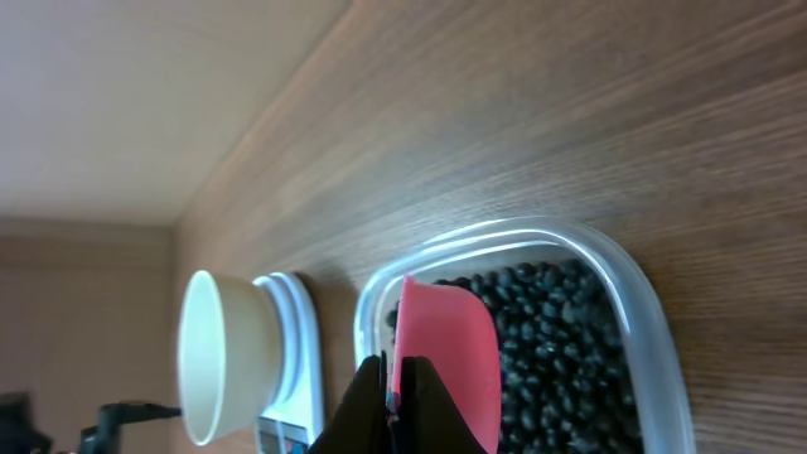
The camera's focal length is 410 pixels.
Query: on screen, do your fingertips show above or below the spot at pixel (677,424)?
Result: above
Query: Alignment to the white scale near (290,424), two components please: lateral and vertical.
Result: left 4.4 inches, then down 11.3 inches
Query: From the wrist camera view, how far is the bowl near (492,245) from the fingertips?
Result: 3.6 inches
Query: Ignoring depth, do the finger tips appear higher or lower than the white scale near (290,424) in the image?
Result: higher
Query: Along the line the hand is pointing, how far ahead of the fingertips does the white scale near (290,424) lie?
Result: 8.8 inches
